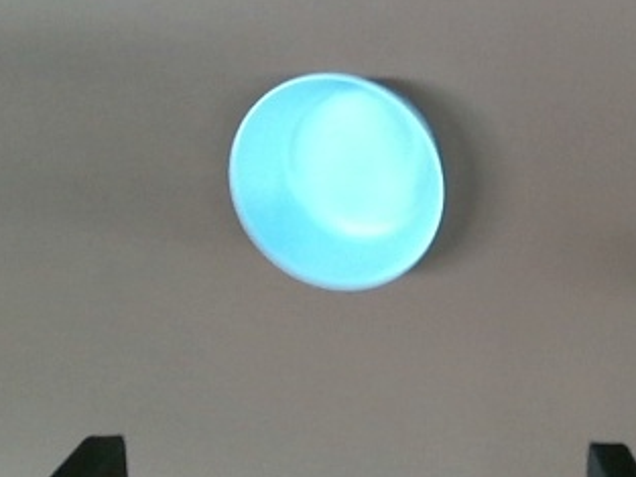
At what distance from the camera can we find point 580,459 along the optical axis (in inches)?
18.77

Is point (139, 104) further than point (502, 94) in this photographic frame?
Yes

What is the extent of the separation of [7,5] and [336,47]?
8.57 inches

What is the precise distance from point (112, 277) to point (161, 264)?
0.132 feet

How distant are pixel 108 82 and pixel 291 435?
0.855ft

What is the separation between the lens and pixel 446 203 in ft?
1.480

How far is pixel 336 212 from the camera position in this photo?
46.7cm

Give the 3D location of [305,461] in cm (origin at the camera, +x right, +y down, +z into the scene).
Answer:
(-0.7, 15.1, 55.3)

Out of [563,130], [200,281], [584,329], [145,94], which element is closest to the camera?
[563,130]

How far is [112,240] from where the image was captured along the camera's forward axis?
0.543m

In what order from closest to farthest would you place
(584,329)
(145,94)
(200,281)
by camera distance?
1. (584,329)
2. (145,94)
3. (200,281)

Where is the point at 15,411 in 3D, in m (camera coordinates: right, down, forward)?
(-0.224, 0.128, 0.631)

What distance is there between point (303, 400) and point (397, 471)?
0.253 feet

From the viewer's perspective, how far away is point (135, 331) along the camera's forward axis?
564 millimetres

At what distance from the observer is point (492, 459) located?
50.0cm

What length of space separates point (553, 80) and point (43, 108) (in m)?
0.324

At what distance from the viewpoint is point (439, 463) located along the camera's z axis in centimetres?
51.5

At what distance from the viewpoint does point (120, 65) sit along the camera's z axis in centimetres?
49.4

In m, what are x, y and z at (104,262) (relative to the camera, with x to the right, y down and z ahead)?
(-0.141, 0.015, 0.552)

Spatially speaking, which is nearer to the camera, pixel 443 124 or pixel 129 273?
pixel 443 124

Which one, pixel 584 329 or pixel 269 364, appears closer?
pixel 584 329

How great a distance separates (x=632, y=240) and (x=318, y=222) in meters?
0.180

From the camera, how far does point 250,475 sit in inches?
22.60
